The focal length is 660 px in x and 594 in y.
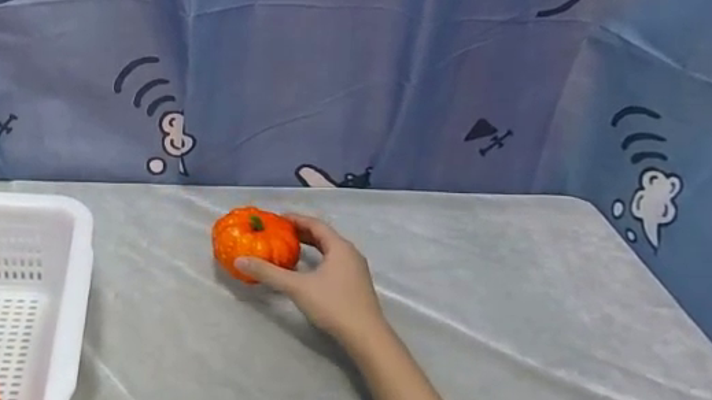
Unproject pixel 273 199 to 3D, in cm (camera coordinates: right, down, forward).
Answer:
(-9.0, 0.2, 75.7)

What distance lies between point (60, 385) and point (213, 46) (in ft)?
1.240

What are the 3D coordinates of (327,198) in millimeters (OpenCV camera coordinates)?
(-32, -2, 769)

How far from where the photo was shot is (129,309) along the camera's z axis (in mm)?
599

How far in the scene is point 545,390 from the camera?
2.143ft

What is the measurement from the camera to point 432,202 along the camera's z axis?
80.8cm

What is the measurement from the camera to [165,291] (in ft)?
2.051

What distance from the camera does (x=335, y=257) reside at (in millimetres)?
599

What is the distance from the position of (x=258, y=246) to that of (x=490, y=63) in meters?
0.342

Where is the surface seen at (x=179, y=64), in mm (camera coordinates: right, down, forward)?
(-172, -150, 640)

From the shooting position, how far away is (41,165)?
0.681 m

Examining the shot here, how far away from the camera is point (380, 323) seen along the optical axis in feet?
1.881

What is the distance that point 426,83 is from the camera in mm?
725

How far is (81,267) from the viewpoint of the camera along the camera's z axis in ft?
1.618
